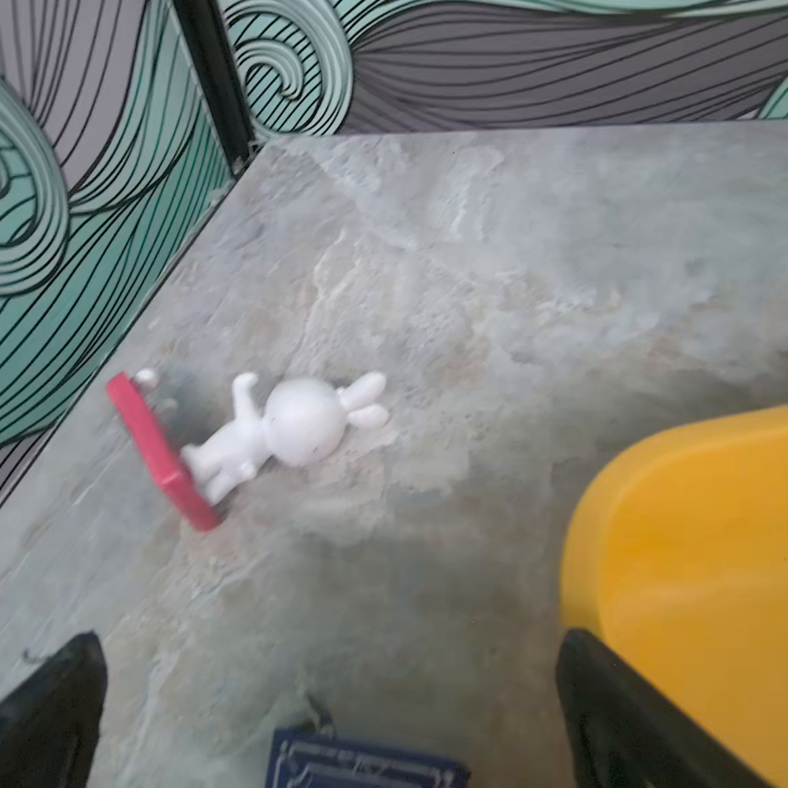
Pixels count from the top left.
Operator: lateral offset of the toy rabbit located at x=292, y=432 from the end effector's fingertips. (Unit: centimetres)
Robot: I'd say 1.6 cm left.
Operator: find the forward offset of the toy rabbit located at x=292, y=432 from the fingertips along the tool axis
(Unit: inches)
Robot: Approximately 4.3 in.
